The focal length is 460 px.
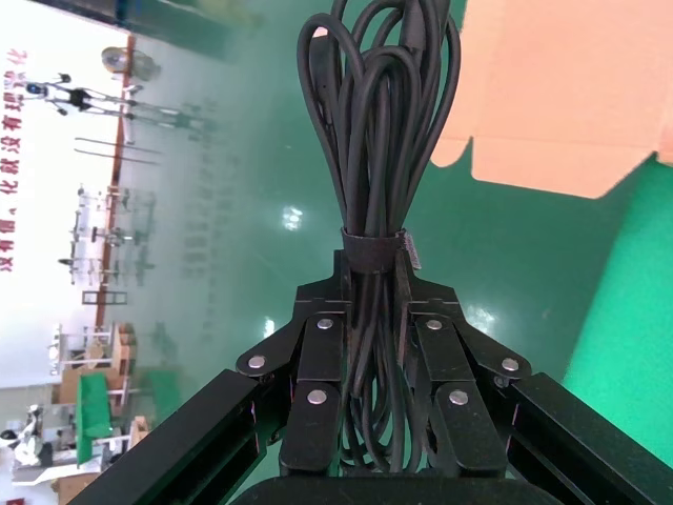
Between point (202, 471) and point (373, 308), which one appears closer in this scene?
point (202, 471)

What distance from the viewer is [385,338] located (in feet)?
0.509

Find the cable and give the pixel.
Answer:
(379,138)

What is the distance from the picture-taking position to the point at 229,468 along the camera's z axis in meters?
0.095

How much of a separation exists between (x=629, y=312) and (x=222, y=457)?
36.5 cm

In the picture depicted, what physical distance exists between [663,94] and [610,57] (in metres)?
0.054

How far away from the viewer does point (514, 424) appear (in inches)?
4.03

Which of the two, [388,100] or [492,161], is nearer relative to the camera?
[388,100]

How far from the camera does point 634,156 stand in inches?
13.09

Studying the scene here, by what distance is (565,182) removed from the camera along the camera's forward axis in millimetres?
376

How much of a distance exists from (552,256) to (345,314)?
0.341 m

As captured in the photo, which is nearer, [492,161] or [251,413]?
[251,413]

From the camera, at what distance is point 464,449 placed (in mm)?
79

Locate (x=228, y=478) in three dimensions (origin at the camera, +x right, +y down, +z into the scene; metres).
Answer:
(-0.022, 0.047, 0.095)

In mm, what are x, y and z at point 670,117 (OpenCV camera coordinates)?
(236, -96, 316)

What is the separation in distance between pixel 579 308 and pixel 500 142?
0.551ft

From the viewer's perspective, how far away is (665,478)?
7.6 centimetres

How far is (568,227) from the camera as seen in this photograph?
40.0 centimetres
